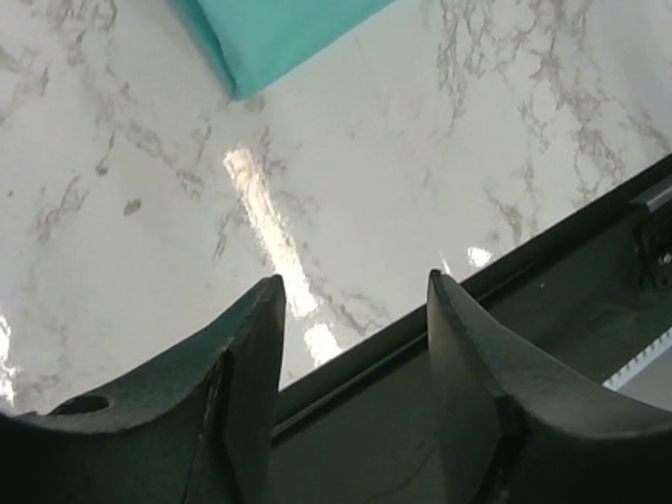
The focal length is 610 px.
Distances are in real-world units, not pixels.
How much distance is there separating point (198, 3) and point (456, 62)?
187mm

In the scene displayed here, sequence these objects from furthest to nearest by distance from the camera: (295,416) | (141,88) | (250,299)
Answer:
(295,416), (141,88), (250,299)

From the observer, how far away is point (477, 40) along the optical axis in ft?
1.366

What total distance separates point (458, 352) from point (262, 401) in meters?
0.040

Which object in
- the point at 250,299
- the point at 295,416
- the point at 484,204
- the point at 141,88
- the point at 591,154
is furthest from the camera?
the point at 591,154

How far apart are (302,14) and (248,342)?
0.955 ft

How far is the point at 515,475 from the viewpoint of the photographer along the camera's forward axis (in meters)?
0.067

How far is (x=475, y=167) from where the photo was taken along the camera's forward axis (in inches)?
16.76

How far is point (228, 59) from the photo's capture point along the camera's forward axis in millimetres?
330

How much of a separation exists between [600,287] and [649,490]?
0.480m

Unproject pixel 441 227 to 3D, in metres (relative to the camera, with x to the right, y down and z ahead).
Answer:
(0.074, -0.018, 0.419)

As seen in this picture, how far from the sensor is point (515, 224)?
0.446m

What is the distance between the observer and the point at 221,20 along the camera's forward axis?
0.316 metres

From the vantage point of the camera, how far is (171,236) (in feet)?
1.133

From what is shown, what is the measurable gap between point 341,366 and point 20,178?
0.712 ft

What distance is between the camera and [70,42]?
314 millimetres

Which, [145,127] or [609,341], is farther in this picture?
[609,341]

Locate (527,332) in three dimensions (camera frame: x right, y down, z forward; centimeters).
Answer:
(14.5, 6.0, 45.5)

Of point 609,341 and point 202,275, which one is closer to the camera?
point 202,275

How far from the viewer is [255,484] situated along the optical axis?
111mm

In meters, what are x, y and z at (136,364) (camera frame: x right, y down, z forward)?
(-0.111, 0.062, 0.344)

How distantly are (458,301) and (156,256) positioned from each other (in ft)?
0.833

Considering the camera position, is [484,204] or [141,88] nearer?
[141,88]
